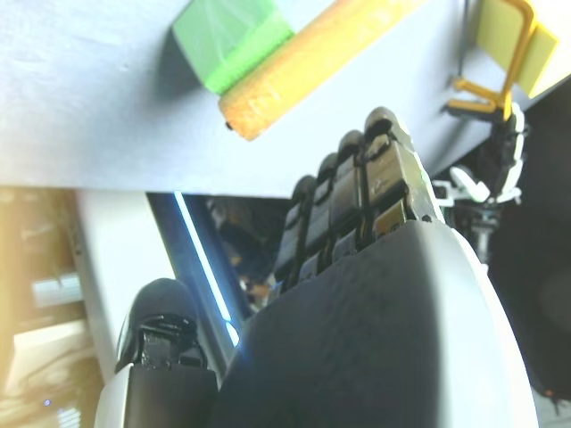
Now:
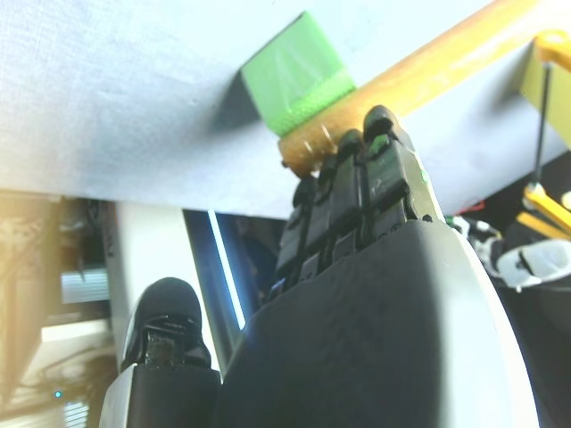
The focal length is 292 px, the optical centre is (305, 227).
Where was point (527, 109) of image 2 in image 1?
[487, 63]
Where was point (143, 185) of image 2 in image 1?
[88, 167]
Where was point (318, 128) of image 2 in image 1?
[257, 81]
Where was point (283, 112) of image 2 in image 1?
[219, 67]
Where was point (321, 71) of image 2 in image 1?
[253, 16]
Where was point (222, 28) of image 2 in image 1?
out of view
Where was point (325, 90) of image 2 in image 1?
[260, 37]
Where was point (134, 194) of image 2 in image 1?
[80, 179]
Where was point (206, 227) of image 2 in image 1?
[175, 212]
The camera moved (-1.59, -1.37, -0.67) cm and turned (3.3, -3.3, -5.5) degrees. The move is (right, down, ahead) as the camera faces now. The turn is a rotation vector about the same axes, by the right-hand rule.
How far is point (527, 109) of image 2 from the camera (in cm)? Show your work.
In image 1: (487, 63)
Lens distortion: small
With the camera's turn undone = (487, 63) rotated by (-3.3, 3.3, 5.5) degrees = (520, 97)
Parallax in y = 97 - 109 = -12 px
Pixels from centre = 97 - 227 = -130 px
Depth = (focal length * move down - pixels from centre * move ahead) / parallax = (292 * (-1.37) - (-130) * (-0.67)) / (-12) = (-400.04 - 87.1) / (-12) = -487.14 / (-12) = 40.6 cm
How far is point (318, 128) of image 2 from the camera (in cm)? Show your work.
In image 1: (257, 81)
Lens distortion: small
With the camera's turn undone = (257, 81) rotated by (-3.3, 3.3, 5.5) degrees = (288, 99)
Parallax in x = 288 - 318 = -30 px
Pixels from centre = 288 - 305 = -17 px
Depth = (focal length * move right - pixels from centre * move ahead) / parallax = (292 * (-1.59) - (-17) * (-0.67)) / (-30) = (-464.28 - 11.39) / (-30) = -475.67 / (-30) = 15.9 cm
